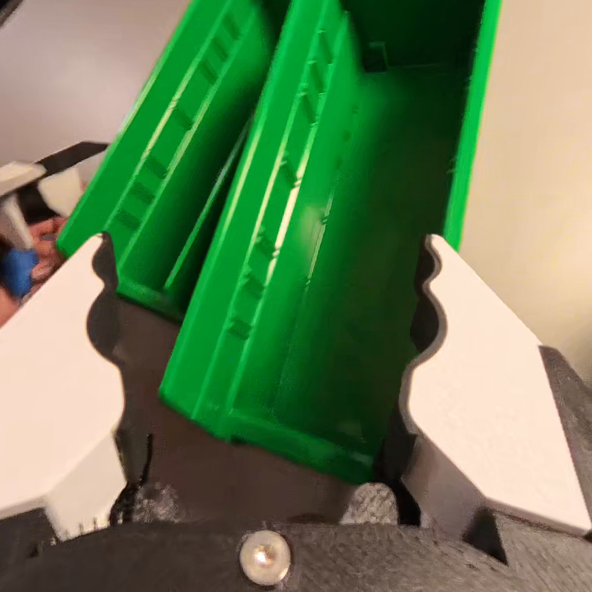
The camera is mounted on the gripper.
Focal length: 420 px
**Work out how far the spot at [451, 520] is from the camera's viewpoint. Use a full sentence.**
Seen from the camera, the spot at [451, 520] lies at a depth of 7.0 centimeters.

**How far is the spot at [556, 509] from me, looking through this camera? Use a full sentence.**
The range from the camera to the spot at [556, 509] is 6.5 centimeters.

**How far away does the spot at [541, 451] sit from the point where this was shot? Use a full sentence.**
In camera coordinates, the spot at [541, 451] has a depth of 7.3 centimeters.

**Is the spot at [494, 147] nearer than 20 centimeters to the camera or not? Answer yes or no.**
No

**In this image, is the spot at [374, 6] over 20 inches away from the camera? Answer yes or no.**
No

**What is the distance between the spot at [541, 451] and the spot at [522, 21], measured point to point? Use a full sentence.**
In the real scene, the spot at [541, 451] and the spot at [522, 21] are separated by 36.8 centimeters, point to point.

